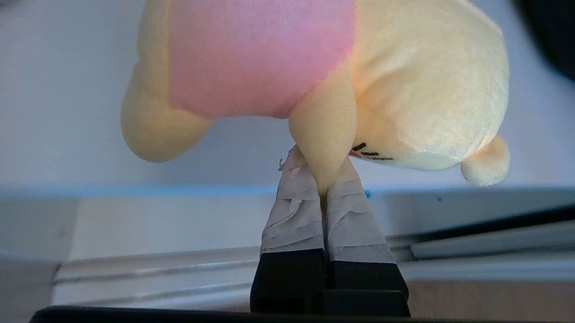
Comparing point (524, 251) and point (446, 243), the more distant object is point (446, 243).
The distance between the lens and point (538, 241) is 474 mm.
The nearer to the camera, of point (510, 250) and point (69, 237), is point (69, 237).
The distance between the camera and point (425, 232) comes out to 768 mm.
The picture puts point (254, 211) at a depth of 645 mm.
